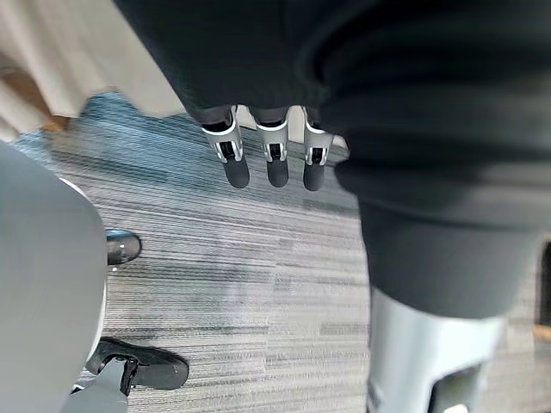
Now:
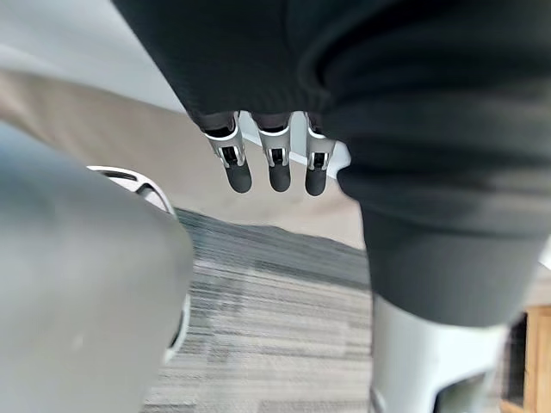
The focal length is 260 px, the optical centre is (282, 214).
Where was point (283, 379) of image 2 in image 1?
[344, 314]
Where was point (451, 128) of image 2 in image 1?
on the gripper
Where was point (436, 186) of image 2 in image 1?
on the gripper
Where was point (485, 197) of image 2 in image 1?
on the gripper
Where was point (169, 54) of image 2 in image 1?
on the gripper
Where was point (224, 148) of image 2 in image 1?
on the gripper
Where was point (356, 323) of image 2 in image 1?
hidden
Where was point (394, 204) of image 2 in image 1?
on the gripper
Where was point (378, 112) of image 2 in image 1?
on the gripper
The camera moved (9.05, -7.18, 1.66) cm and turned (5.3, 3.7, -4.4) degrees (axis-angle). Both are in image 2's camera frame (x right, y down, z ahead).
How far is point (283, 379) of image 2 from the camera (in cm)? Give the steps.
Match in image 1: (344, 314)
Lens distortion: small
Corrected for the turn = (344, 314) rotated by (-5.3, -3.7, 4.4) degrees = (320, 345)
Disparity in x = 320 − 283 = 37 px
Pixels from centre = 320 − 282 = 38 px
Depth = (focal length × move right − pixels from centre × move ahead) / disparity = (260 × 9.05 − 38 × 1.66) / 37 = (2353 − 63.08) / 37 = 2289.92 / 37 = 61.9 cm
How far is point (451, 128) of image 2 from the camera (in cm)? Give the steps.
Match in image 1: it moves with the camera, so can't triangulate
Estimated depth ≈ 4.6 cm
